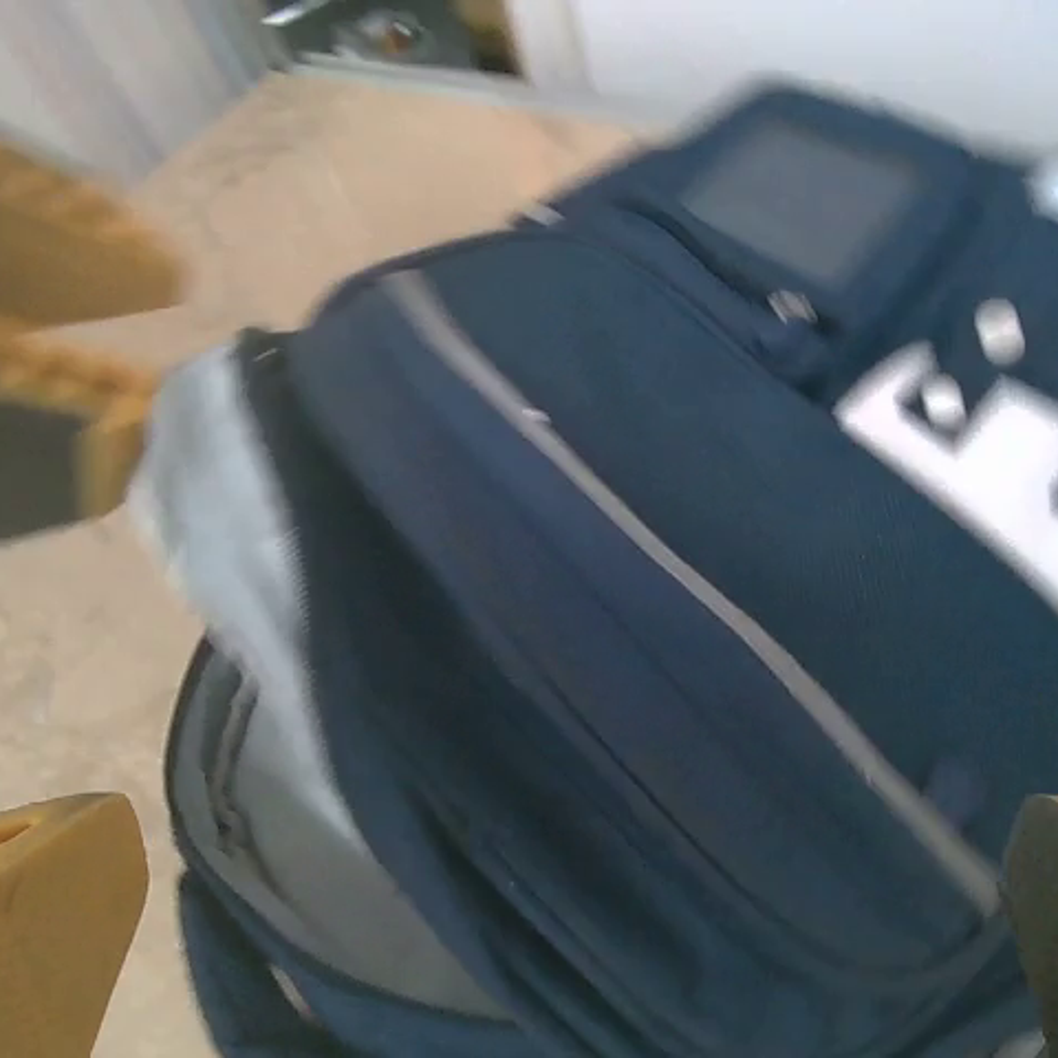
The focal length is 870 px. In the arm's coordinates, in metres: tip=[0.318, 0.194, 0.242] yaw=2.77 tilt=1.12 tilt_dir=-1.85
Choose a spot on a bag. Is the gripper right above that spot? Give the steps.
Bag: pixel (774, 578)
Going straight down, the gripper lands at: (708, 1029)
Error right in the image ≈ 0.034 m
Error up in the image ≈ 0.122 m
Image right, in the arm's axes = (cos(yaw), sin(yaw)) = (cos(2.77), sin(2.77)) = (-0.932, 0.363)
Image up, in the arm's axes = (-sin(yaw), cos(yaw)) = (-0.363, -0.932)
Move = error right × image right + error up × image up = 0.034 × (-0.932, 0.363) + 0.122 × (-0.363, -0.932) = (-0.076, -0.101) m
New position = tip + move = (0.318, 0.194) + (-0.076, -0.101) = (0.242, 0.093) m
Length of the move = √((-0.076)² + (-0.101)²) = 0.126 m
Lined up (within 0.02 m)? 0.126 ≥ 0.02, so no
